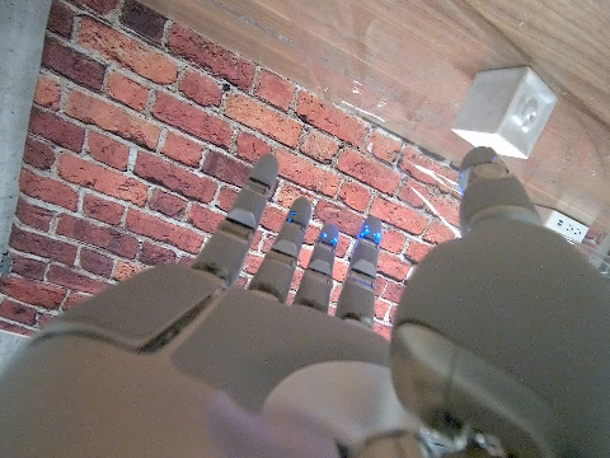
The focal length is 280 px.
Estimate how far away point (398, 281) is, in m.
0.863
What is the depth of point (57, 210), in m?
0.692
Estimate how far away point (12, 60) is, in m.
0.589
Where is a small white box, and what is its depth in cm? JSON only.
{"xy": [508, 106], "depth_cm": 23.9}
